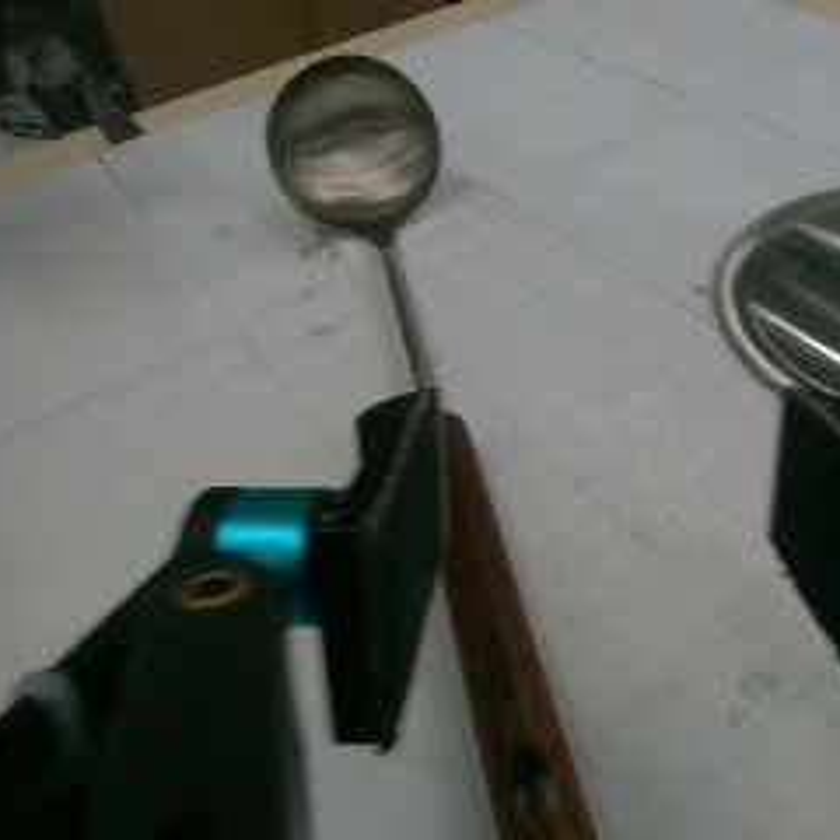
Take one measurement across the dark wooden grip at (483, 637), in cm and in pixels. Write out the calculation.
True size: about 1.6 cm
Edges: (455, 647), (525, 625)
Size in pixels = sqrt((525 - 455)^2 + (647 - 625)^2) = 73 px
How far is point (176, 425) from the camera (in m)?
0.248
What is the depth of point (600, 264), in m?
0.290
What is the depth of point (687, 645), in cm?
17.8
